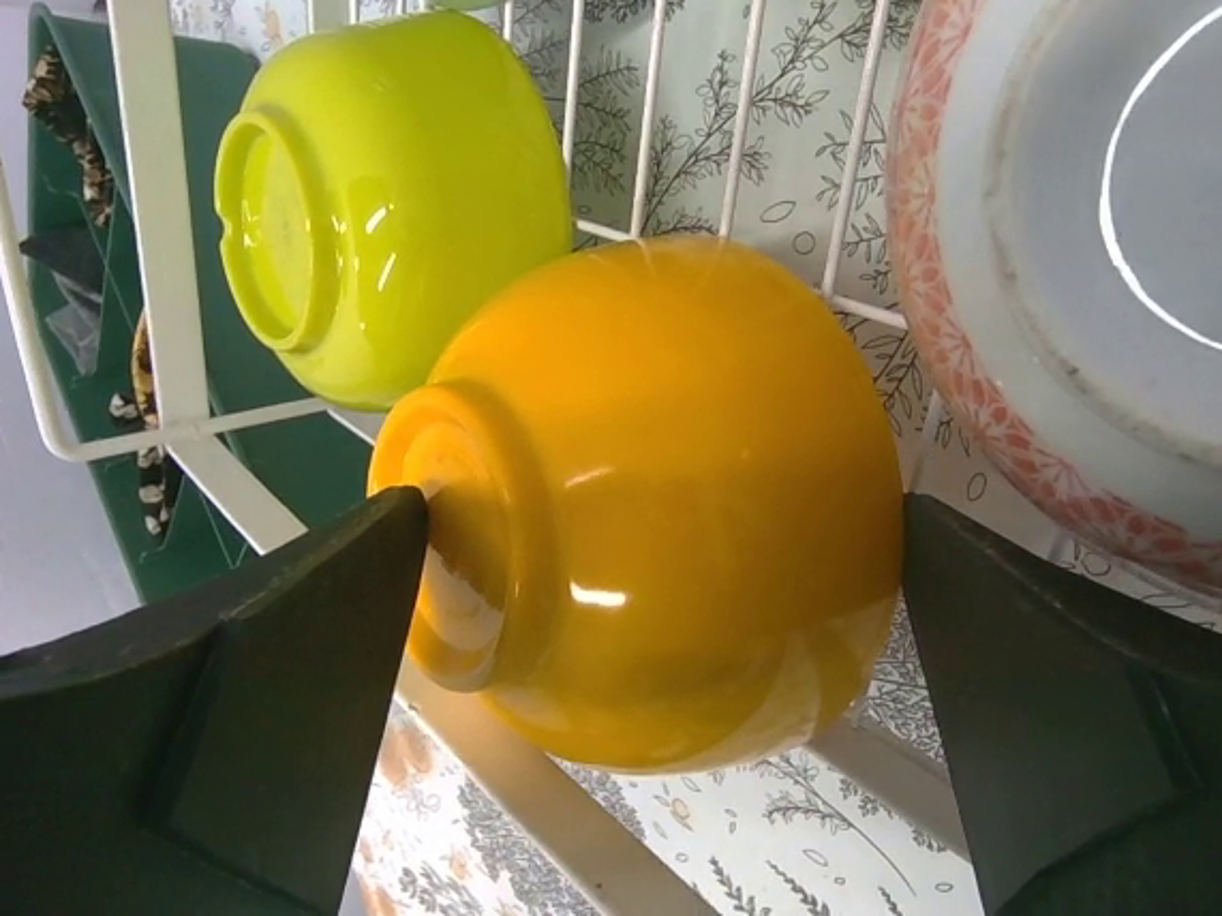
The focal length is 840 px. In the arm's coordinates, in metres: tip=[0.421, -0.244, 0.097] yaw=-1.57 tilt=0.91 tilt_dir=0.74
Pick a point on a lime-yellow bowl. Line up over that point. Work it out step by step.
Lime-yellow bowl: at (392, 172)
Where the gripper would land: (660, 511)
Offset right in the picture ≈ -0.077 m
Offset up in the picture ≈ 0.059 m
Picture right, in the arm's axes = (cos(yaw), sin(yaw)) = (cos(-1.57), sin(-1.57)) = (0.001, -1.000)
Picture up, in the arm's axes = (-sin(yaw), cos(yaw)) = (1.000, 0.001)
Move = offset right · picture right + offset up · picture up = -0.077 · (0.001, -1.000) + 0.059 · (1.000, 0.001) = (0.059, 0.077) m
Target = tip + move = (0.421, -0.244) + (0.059, 0.077) = (0.480, -0.167) m
Length of the move = √(0.059² + 0.077²) = 0.097 m
Lined up to begin with (within 0.02 m)? 0.097 ≥ 0.02, so no
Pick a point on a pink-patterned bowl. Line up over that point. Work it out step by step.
Pink-patterned bowl: at (1128, 187)
Where the gripper would land: (660, 511)
Offset right in the picture ≈ 0.075 m
Offset up in the picture ≈ 0.055 m
Picture right, in the arm's axes = (cos(yaw), sin(yaw)) = (cos(-1.57), sin(-1.57)) = (0.001, -1.000)
Picture up, in the arm's axes = (-sin(yaw), cos(yaw)) = (1.000, 0.001)
Move = offset right · picture right + offset up · picture up = 0.075 · (0.001, -1.000) + 0.055 · (1.000, 0.001) = (0.055, -0.075) m
Target = tip + move = (0.421, -0.244) + (0.055, -0.075) = (0.476, -0.319) m
Length of the move = √(0.055² + (-0.075)²) = 0.093 m
Lined up to begin with (within 0.02 m)? 0.093 ≥ 0.02, so no
